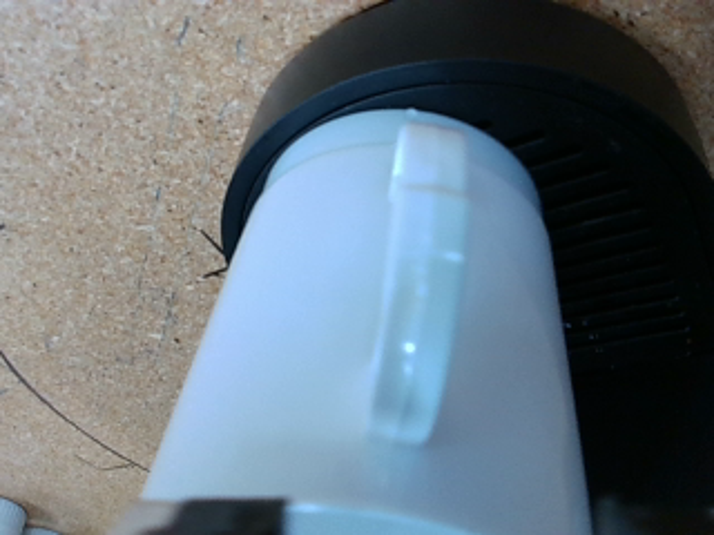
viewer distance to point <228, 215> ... 16.2 cm
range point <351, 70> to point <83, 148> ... 9.6 cm
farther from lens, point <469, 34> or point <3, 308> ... point <3, 308>
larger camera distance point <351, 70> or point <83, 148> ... point <83, 148>
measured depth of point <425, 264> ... 7.3 cm
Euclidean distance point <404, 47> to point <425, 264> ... 7.3 cm
